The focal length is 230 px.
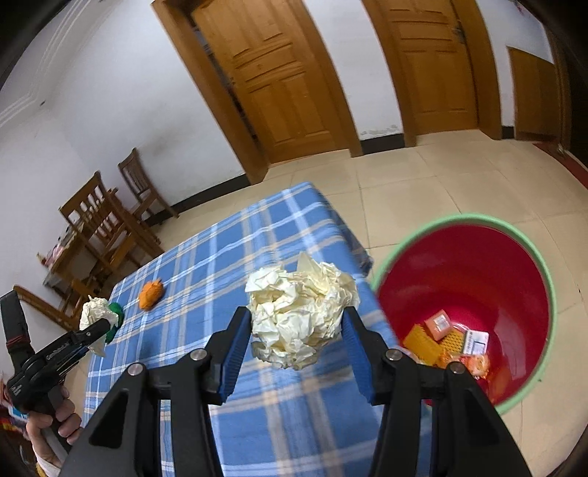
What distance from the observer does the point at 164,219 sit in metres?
2.346

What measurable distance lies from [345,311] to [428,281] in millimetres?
274

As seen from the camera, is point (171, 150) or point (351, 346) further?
point (171, 150)

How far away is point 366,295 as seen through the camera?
203 millimetres

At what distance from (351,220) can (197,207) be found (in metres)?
1.666

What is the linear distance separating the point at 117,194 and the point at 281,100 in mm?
2197

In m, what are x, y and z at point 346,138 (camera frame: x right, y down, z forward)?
(0.388, -0.877, 1.506)

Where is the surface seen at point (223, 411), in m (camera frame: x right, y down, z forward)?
(-0.068, 0.150, 0.170)

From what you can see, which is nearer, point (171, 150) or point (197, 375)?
point (197, 375)

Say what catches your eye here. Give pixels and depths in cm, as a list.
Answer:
- red bin (474, 279): 27.6 cm

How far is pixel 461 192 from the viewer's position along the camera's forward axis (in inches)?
37.46

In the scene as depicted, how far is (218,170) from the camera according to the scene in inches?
73.27

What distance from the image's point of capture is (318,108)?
1.543 metres

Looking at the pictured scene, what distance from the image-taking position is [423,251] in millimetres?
269

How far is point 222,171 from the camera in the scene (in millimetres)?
1856

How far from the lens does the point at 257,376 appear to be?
18.7 cm

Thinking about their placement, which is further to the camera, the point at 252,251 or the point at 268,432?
the point at 252,251

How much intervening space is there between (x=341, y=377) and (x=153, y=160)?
2.383 metres
